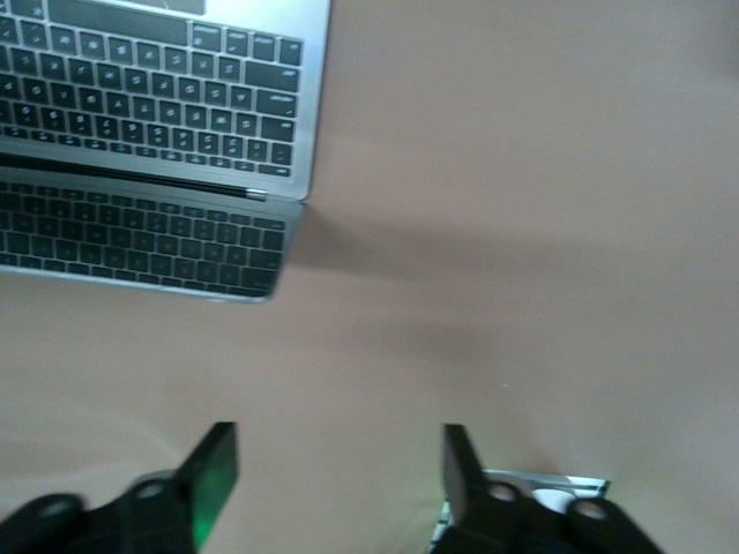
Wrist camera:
gap fingertips the black keyboard at pixel (98,77): 32.1 cm
